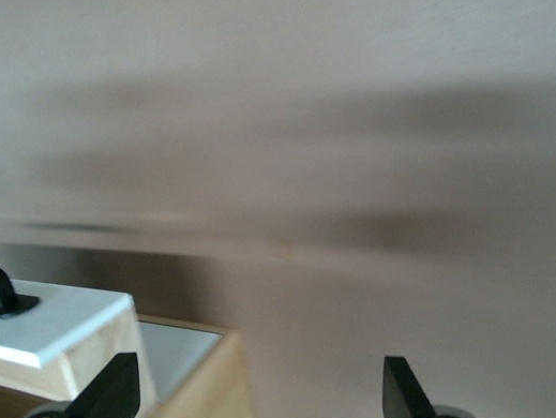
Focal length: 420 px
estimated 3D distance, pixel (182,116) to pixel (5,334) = 0.22 m
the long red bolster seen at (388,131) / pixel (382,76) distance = no long red bolster visible
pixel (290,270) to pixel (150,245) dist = 0.16 m
